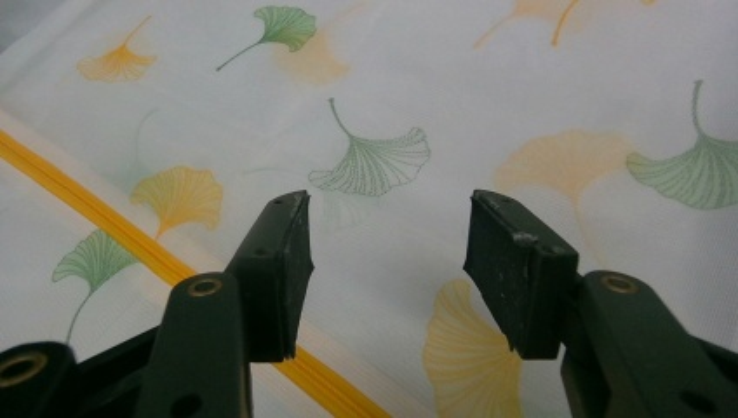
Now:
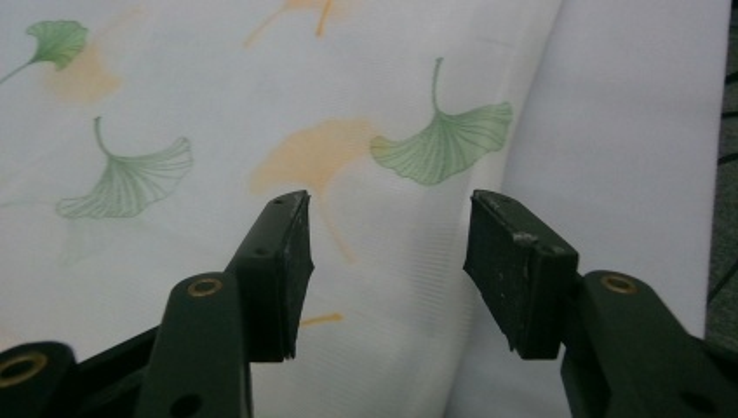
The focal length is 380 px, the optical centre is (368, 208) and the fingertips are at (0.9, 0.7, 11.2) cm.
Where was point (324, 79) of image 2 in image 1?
[565, 88]
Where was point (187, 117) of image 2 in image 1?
[420, 109]
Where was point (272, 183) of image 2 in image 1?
[519, 184]
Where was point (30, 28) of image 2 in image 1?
[257, 11]
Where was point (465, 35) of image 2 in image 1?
[730, 59]
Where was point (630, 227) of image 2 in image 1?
out of view
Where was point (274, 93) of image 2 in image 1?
[510, 96]
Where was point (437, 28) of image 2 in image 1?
[693, 49]
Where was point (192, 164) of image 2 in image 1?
[430, 155]
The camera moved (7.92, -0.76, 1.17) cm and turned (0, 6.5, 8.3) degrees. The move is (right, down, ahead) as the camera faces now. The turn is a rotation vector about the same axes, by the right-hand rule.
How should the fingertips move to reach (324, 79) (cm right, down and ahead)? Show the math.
Match in image 1: (565, 88)
Lens distortion: small
Corrected for the turn = (565, 88) rotated by (0, -6.5, -8.3) degrees = (495, 71)
Disparity in x = 495 - 324 = 171 px
Pixels from centre = 495 - 368 = 127 px
Depth = (focal length · move right - pixels from centre · move ahead) / disparity = (380 · 7.92 - 127 · 1.17) / 171 = (3009.6 - 148.59) / 171 = 2861.01 / 171 = 16.7 cm
Right of the camera = (x - centre x) · depth / focal length = (324 - 368) · 16.7 / 380 = -1.9 cm
Down from the camera = (y - centre y) · depth / focal length = (79 - 208) · 16.7 / 380 = -5.7 cm
From the fingertips = (right, down, depth) - fingertips = (-1.9, -5.7, 16.7) - (0.9, 0.7, 11.2) = (-2.8, -6.4, 5.5) cm
Between the fingers? no
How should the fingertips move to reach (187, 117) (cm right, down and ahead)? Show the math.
Match in image 1: (420, 109)
Lens distortion: small
Corrected for the turn = (420, 109) rotated by (0, -6.5, -8.3) degrees = (362, 106)
Disparity in x = 362 - 187 = 175 px
Pixels from centre = 362 - 368 = -6 px
Depth = (focal length · move right - pixels from centre · move ahead) / disparity = (380 · 7.92 - (-6) · 1.17) / 175 = (3009.6 - (-7.02)) / 175 = 3016.62 / 175 = 17.2 cm
Right of the camera = (x - centre x) · depth / focal length = (187 - 368) · 17.2 / 380 = -8.2 cm
Down from the camera = (y - centre y) · depth / focal length = (117 - 208) · 17.2 / 380 = -4.1 cm
From the fingertips = (right, down, depth) - fingertips = (-8.2, -4.1, 17.2) - (0.9, 0.7, 11.2) = (-9.1, -4.8, 6.0) cm
Between the fingers? no
